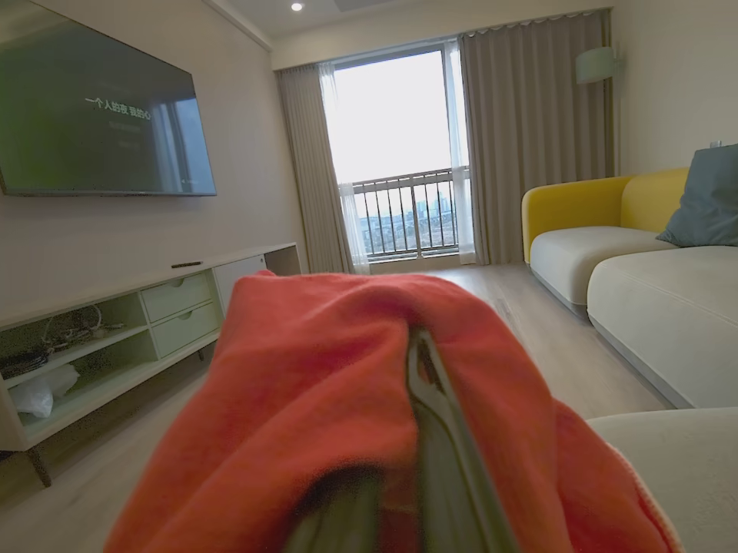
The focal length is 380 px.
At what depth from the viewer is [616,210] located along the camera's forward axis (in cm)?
245.2

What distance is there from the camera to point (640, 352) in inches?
42.55

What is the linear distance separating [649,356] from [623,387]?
17.0 cm

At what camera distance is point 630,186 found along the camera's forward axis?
2.304 m

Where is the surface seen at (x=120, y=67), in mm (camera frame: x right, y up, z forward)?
(-1143, 965, 1803)

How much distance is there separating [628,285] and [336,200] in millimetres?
2850

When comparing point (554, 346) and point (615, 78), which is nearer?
point (554, 346)

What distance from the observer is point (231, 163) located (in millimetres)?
2745

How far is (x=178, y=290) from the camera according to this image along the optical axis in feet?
5.464

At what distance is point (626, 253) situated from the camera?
1555mm

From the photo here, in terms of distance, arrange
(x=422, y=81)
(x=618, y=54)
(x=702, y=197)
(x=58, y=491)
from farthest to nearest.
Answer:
(x=422, y=81) → (x=618, y=54) → (x=702, y=197) → (x=58, y=491)

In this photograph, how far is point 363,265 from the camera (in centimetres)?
379.5

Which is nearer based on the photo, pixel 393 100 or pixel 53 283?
pixel 53 283

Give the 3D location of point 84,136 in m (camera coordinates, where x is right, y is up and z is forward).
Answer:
(-1.151, 0.570, 1.604)

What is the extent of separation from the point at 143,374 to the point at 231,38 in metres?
2.619

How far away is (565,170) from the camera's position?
3310 mm

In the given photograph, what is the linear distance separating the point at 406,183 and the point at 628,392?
116.14 inches
